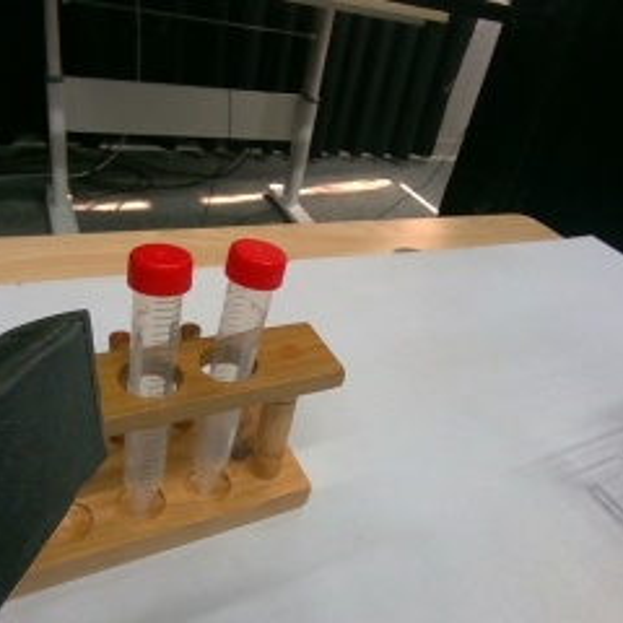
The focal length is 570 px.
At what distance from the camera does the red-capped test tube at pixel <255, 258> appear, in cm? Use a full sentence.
In this image, the depth of the red-capped test tube at pixel <255, 258> is roughly 19.5 centimetres.
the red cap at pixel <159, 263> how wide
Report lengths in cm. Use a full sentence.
The estimated width of the red cap at pixel <159, 263> is 2.0 centimetres.
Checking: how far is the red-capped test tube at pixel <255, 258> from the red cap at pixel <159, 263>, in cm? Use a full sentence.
The distance separating the red-capped test tube at pixel <255, 258> and the red cap at pixel <159, 263> is roughly 3.3 centimetres.
